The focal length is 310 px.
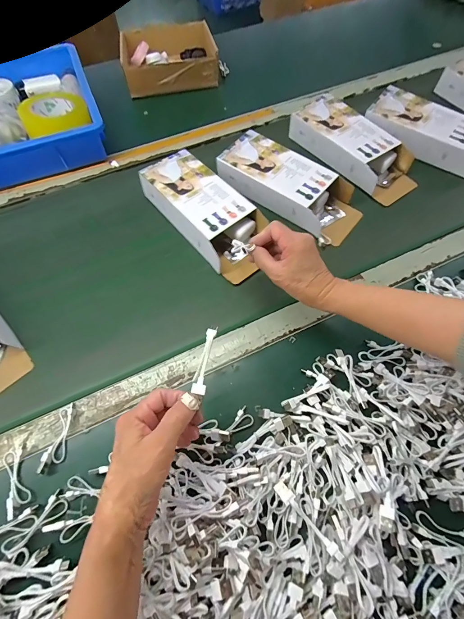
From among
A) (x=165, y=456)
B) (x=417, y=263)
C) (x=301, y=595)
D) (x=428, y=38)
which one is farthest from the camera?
(x=428, y=38)

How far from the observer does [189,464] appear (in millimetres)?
342

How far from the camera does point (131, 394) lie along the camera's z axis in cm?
40.6

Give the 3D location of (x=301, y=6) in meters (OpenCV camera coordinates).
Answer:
(0.390, -1.711, 1.738)

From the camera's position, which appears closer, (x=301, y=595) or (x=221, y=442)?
(x=301, y=595)

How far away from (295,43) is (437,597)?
4.599 ft

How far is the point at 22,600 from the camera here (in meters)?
0.29

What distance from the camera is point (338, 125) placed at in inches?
22.36

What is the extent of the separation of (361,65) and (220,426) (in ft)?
3.90

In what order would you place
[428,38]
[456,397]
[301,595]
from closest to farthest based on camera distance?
[301,595], [456,397], [428,38]

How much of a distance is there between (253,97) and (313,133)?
0.77 m

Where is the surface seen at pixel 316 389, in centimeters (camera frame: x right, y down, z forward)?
(10.6, 9.9, 38.5)

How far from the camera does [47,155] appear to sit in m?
0.57

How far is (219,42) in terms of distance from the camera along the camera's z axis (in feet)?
3.53

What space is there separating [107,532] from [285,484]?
0.19 m

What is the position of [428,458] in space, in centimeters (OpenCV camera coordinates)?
(22.5, 17.1, 35.4)

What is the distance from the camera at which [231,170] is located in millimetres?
536

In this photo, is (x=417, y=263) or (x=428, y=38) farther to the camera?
(x=428, y=38)

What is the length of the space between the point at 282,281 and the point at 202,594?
1.071 feet

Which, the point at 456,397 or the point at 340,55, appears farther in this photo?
the point at 340,55

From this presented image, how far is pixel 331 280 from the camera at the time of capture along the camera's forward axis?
14.79 inches

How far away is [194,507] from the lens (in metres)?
0.30

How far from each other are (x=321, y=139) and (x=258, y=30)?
810 mm
